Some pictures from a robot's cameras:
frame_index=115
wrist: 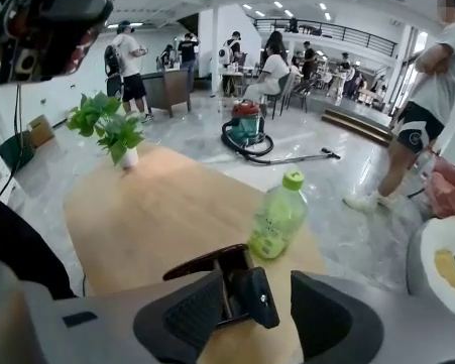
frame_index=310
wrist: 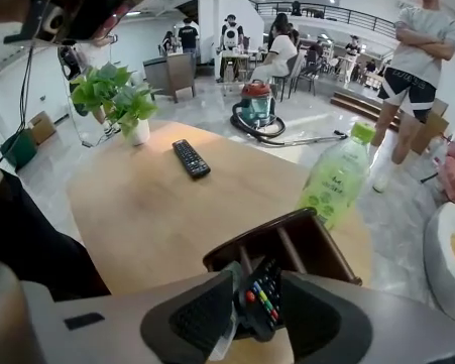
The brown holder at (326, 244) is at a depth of 0.14 metres.
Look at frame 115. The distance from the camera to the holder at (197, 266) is 0.21 metres.
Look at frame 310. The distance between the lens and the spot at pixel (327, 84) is 2.71 metres.
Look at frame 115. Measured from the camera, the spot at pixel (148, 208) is 0.43 metres away.
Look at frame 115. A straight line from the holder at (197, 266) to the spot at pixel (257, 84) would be 2.63 metres long.
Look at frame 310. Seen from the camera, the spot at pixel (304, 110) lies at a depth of 2.04 metres.
